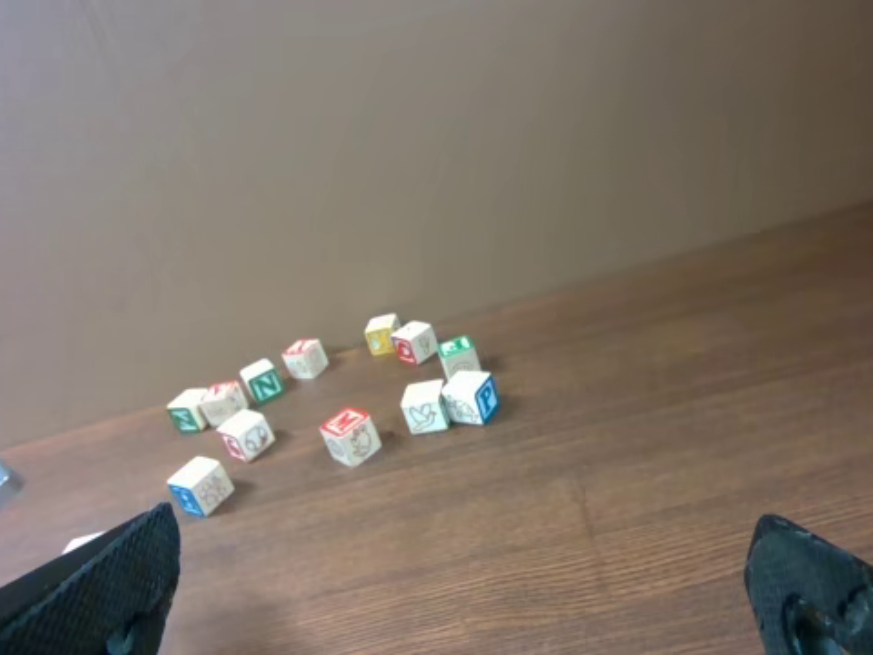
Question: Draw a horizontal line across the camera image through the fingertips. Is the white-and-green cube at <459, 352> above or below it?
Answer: above

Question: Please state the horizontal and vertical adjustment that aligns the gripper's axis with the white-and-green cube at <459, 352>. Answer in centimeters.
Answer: left by 0.7 centimeters / down by 15.7 centimeters

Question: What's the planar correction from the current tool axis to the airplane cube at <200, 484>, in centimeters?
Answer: left by 19.6 centimeters / down by 21.5 centimeters

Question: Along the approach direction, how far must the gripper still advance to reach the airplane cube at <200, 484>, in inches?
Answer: 10.7 inches

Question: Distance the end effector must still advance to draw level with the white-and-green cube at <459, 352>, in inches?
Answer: 14.8 inches

